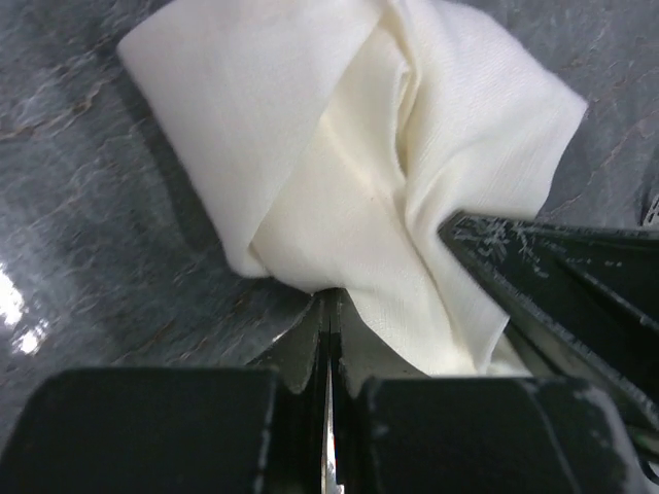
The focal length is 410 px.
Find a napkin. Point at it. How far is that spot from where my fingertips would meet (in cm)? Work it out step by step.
Where the fingertips would meet: at (331, 299), depth ≈ 14.9 cm
Napkin: at (340, 153), depth ≈ 12.9 cm
Forward = object depth - fingertip depth = 12.9 - 14.9 = -2.0 cm
Right of the fingertips ≈ 0.3 cm
Down from the fingertips ≈ -4.9 cm
Distance = sqrt(forward^2 + right^2 + down^2) = sqrt((-2.0)^2 + 0.3^2 + (-4.9)^2) = 5.3 cm
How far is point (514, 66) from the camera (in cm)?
12.7
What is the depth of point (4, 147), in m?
0.10
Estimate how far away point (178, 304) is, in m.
0.13
